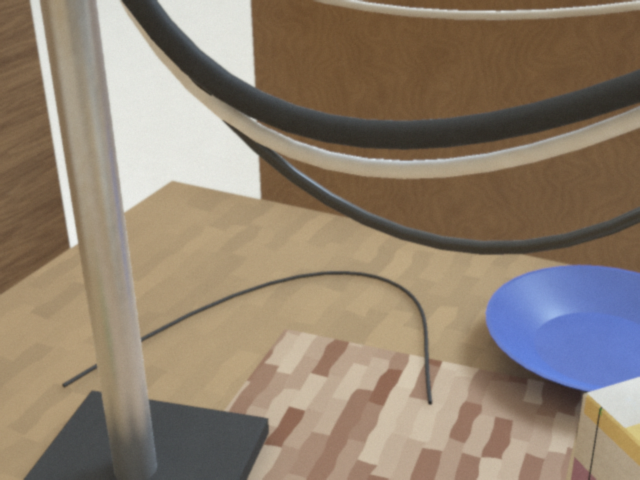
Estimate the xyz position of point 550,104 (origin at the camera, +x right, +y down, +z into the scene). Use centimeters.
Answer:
(8.9, -5.3, 36.4)

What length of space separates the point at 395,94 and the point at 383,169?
574 millimetres

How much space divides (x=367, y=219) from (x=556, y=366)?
0.873 feet

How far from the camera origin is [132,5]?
0.39 m

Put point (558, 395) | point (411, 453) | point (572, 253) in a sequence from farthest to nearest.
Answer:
point (572, 253)
point (558, 395)
point (411, 453)

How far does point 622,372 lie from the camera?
2.008ft

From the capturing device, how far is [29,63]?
0.91m

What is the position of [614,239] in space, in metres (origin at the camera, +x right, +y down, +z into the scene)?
(0.287, 0.000, 0.915)

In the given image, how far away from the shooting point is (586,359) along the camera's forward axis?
2.051 feet

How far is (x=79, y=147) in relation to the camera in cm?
41.9

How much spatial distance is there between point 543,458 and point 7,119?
608mm

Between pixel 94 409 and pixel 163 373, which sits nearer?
pixel 94 409

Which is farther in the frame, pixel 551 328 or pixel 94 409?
pixel 551 328

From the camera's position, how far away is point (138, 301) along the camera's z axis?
2.321ft

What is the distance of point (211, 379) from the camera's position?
0.62 meters

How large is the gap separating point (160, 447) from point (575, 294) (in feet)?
1.06

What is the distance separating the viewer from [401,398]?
59.8 centimetres

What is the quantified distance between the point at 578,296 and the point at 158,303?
310 millimetres

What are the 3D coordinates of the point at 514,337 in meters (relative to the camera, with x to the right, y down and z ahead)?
(0.132, 0.066, 0.635)

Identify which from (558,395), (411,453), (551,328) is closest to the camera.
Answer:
(411,453)

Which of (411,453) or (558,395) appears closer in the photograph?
(411,453)

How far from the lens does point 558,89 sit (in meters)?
0.88

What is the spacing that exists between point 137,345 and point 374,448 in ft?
0.54
